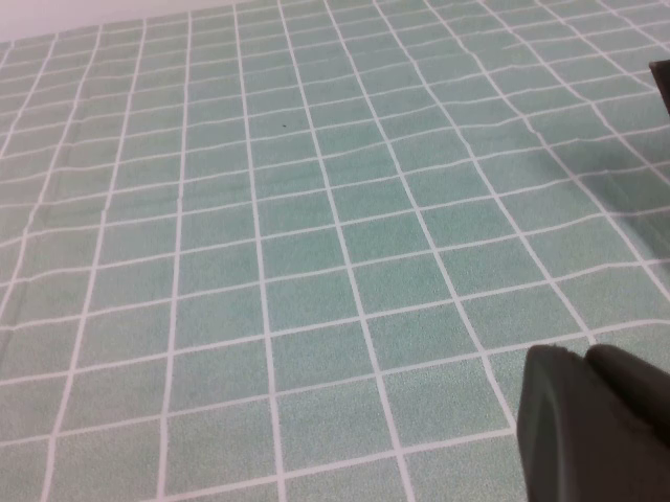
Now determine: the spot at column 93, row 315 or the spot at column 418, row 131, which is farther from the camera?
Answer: The spot at column 418, row 131.
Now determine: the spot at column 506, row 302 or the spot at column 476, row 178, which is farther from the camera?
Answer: The spot at column 476, row 178.
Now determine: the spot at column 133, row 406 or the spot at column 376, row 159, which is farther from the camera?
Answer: The spot at column 376, row 159.
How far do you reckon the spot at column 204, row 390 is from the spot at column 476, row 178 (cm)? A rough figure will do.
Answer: 21 cm.
